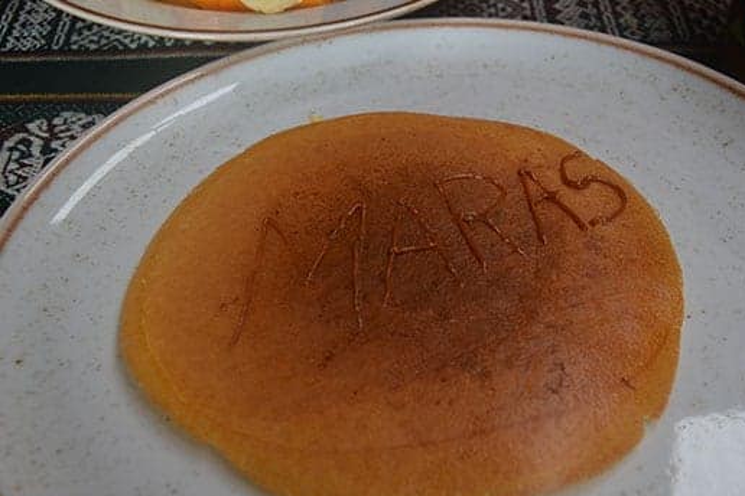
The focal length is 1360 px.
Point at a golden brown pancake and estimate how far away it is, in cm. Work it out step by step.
Pixel: (407, 316)
Endpoints: (126, 316), (680, 316)
Size in pixels = 680 - 126 = 554 px
Actual size ~ 15.0 cm
Depth = focal length * actual size / size in pixels = 1360 * 15.0 / 554 = 36.8 cm
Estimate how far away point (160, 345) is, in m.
0.367
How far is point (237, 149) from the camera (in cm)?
42.9
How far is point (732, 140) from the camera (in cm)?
42.0
